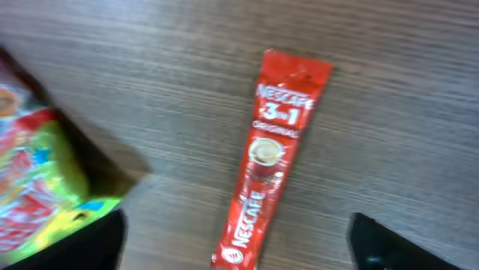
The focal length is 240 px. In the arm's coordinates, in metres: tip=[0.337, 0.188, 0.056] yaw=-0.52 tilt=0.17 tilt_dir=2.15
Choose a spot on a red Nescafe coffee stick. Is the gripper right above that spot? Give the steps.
Red Nescafe coffee stick: pixel (271, 150)
Spot straight below the gripper: (250, 164)
Error right in the picture ≈ 0.012 m
Error up in the picture ≈ 0.010 m
Picture right, in the arm's axes = (cos(yaw), sin(yaw)) = (cos(-0.52), sin(-0.52)) = (0.868, -0.497)
Picture up, in the arm's axes = (-sin(yaw), cos(yaw)) = (0.497, 0.868)
Move = error right * picture right + error up * picture up = 0.012 * (0.868, -0.497) + 0.010 * (0.497, 0.868) = (0.015, 0.003) m
Goal = tip + move = (0.337, 0.188) + (0.015, 0.003) = (0.352, 0.191) m
Distance to move = sqrt(0.015^2 + 0.003^2) = 0.015 m
Lined up (within 0.02 m)? 0.015 < 0.02, so yes
